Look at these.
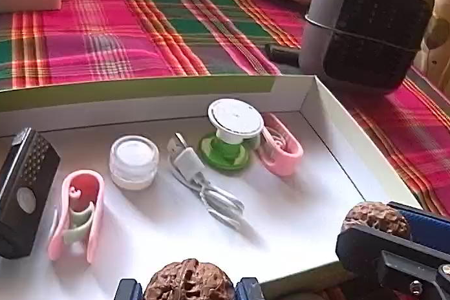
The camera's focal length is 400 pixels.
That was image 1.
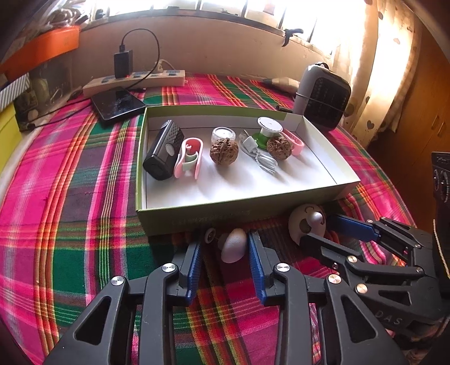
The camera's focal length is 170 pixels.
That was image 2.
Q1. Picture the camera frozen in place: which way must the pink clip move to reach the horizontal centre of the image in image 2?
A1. left

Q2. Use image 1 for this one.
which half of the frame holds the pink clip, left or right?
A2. left

